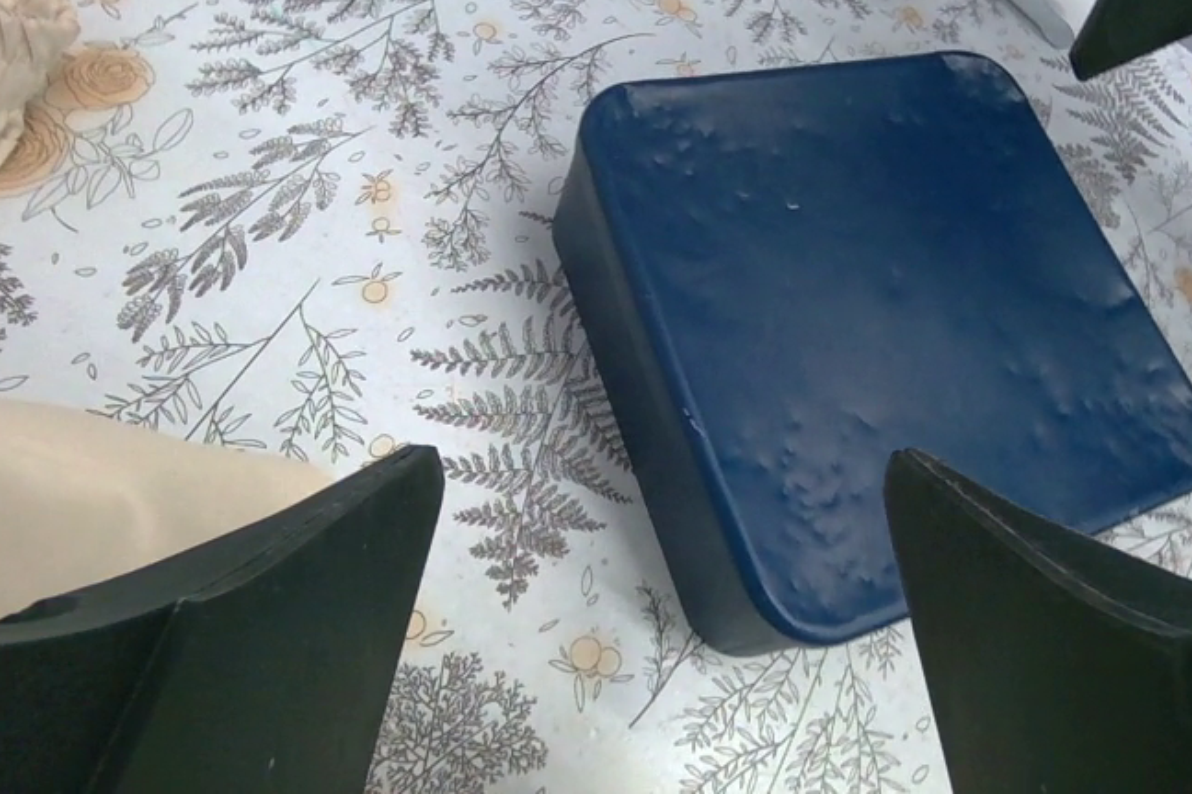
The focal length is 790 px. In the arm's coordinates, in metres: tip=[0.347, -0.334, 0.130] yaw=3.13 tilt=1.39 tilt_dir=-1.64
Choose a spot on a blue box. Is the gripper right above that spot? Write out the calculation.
Blue box: at (858, 298)
Spot straight below the gripper: (560, 596)
Error right in the picture: about 0.079 m
Error up in the picture: about 0.085 m
Picture right, in the arm's axes = (cos(yaw), sin(yaw)) = (cos(3.13), sin(3.13)) = (-1.000, 0.012)
Picture up, in the arm's axes = (-sin(yaw), cos(yaw)) = (-0.012, -1.000)
Move = error right * picture right + error up * picture up = 0.079 * (-1.000, 0.012) + 0.085 * (-0.012, -1.000) = (-0.080, -0.084) m
Target = tip + move = (0.347, -0.334) + (-0.080, -0.084) = (0.267, -0.418) m
Distance to move = sqrt((-0.080)^2 + (-0.084)^2) = 0.116 m
Lined up (within 0.02 m)? 0.116 >= 0.02, so no
